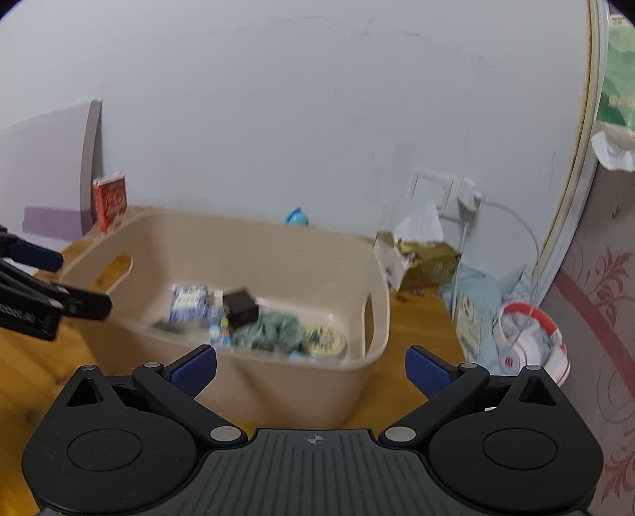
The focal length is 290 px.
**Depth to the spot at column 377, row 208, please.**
The depth is 60.4 centimetres.

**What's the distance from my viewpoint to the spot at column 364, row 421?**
The spot at column 364, row 421 sits about 26.8 centimetres away.

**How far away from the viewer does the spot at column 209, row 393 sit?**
It's 21.1 centimetres away.

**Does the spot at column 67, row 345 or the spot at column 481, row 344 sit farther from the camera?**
The spot at column 481, row 344 is deeper.

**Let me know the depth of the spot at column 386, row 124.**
The camera is 51.0 centimetres from the spot at column 386, row 124.

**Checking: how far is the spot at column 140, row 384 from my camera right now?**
Close to 7.3 centimetres.

